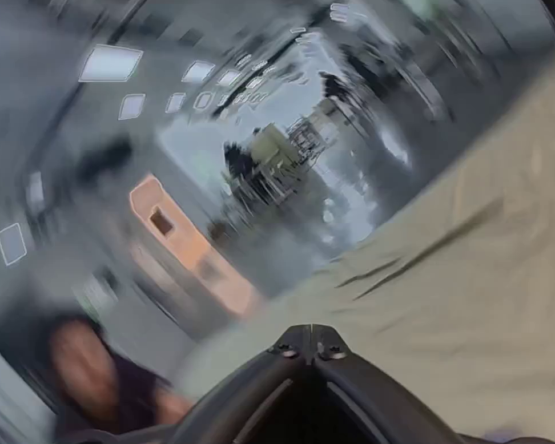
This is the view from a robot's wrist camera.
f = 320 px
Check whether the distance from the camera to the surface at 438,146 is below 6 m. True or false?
true

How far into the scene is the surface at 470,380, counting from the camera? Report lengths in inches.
14.4 in

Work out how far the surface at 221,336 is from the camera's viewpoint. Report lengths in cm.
111.1 cm

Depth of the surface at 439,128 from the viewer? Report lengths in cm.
285.8 cm

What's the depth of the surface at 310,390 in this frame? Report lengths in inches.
3.4 in

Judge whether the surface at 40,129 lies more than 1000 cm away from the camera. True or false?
false

